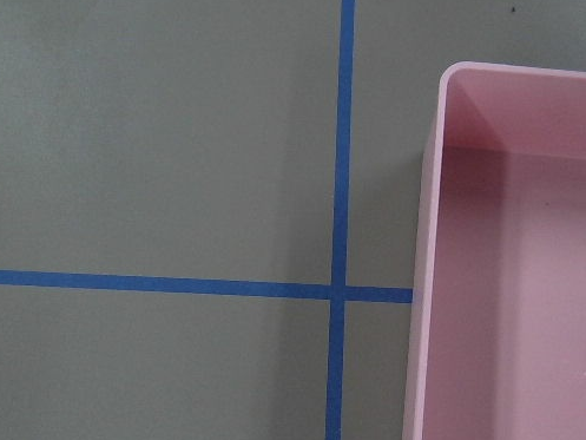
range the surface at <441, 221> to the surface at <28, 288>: 0.291 m
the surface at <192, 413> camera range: 0.363 m
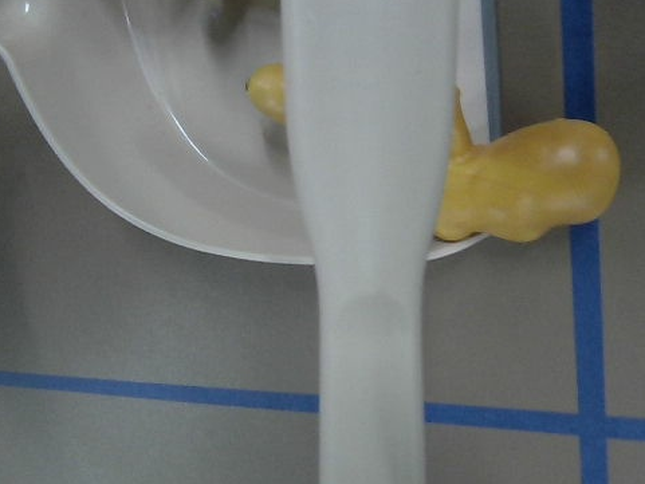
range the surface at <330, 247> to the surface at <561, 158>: 0.116 m
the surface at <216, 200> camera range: 0.266 m
